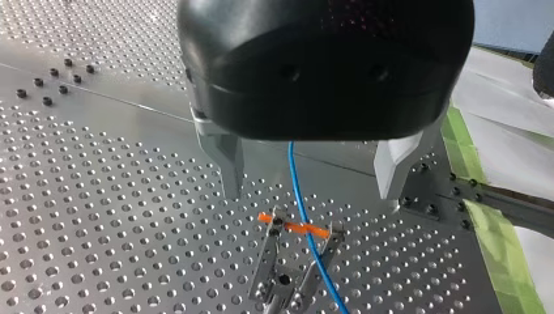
Of the surface at column 136, row 26 and the fork clip located at column 269, row 257, the one in front from the camera's view is the fork clip located at column 269, row 257.
Comparing how far the perforated bench located at column 97, row 196 and the surface at column 46, row 295 are from the camera, the nearer is the surface at column 46, row 295.
The fork clip located at column 269, row 257 and the surface at column 494, row 51 sit about 111.2 centimetres from each other.
In camera coordinates, the surface at column 133, row 206 has a depth of 36.9 centimetres.
Measured from the camera, the surface at column 474, row 190 is 52.4 centimetres away.
From the viewpoint of this photo, the surface at column 39, row 89 is 46.8 centimetres away.
